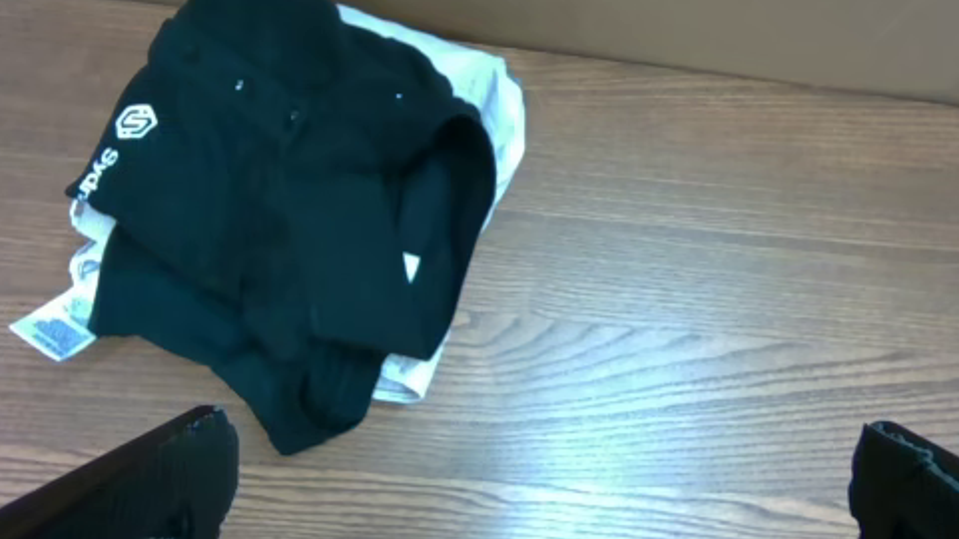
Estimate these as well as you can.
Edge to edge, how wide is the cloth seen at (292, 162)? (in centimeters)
23.2 cm
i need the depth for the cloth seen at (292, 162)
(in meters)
0.379 m
